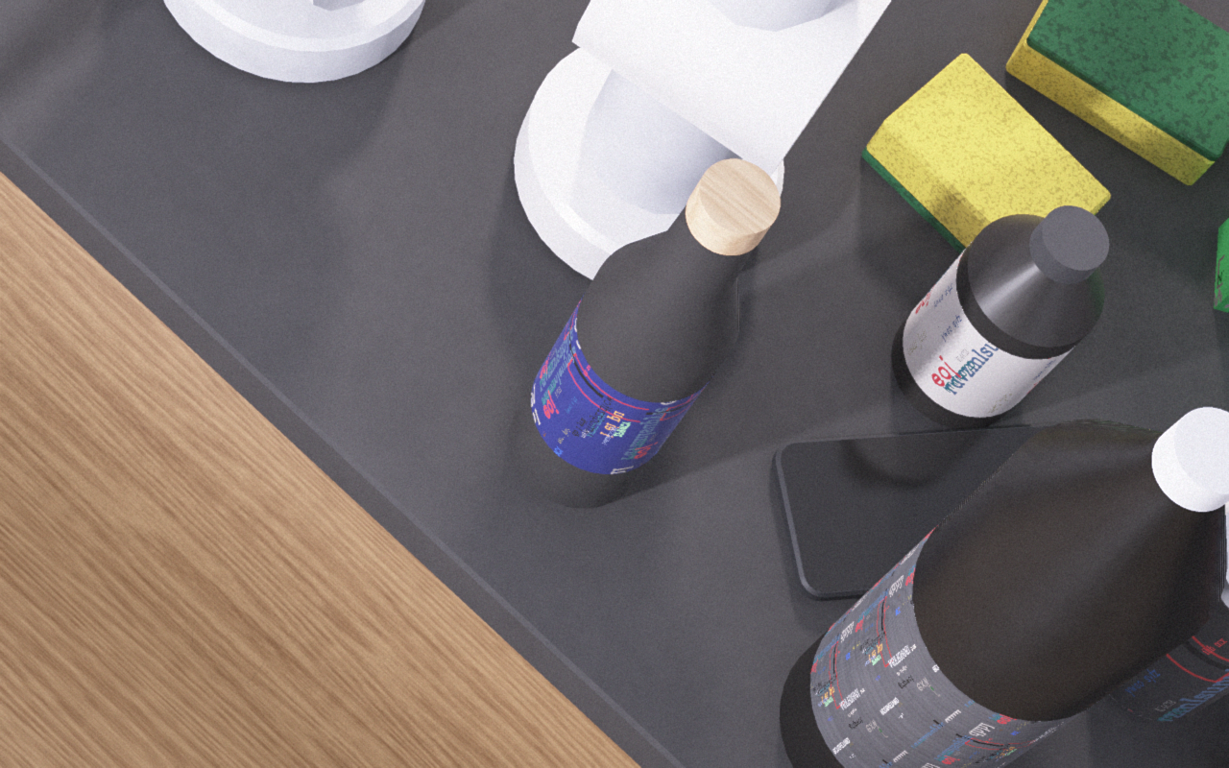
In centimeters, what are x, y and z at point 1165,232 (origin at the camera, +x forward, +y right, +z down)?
(126.1, 26.4, -7.3)

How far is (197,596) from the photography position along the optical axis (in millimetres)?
1698

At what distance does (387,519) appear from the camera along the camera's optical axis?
1.115 metres

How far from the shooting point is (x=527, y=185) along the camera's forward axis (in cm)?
115.7

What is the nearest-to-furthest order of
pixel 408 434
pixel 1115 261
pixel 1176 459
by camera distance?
pixel 1176 459
pixel 408 434
pixel 1115 261

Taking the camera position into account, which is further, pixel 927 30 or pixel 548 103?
pixel 927 30

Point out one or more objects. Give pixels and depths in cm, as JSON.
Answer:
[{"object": "sponge", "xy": [975, 156], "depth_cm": 120.9}]

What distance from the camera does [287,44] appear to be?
1.137m

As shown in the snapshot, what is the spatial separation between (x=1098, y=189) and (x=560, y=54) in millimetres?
258

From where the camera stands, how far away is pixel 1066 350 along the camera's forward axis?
112.1 cm

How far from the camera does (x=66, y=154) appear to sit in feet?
3.687

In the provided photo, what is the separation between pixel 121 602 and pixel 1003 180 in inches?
28.54

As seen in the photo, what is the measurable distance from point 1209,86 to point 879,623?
0.397 m

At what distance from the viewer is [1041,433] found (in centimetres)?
91.9

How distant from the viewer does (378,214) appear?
3.780 feet

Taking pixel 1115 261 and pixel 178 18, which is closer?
pixel 178 18

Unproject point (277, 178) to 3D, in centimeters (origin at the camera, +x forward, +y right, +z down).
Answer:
(114.6, -14.7, -9.0)

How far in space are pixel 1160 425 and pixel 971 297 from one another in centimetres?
15.7
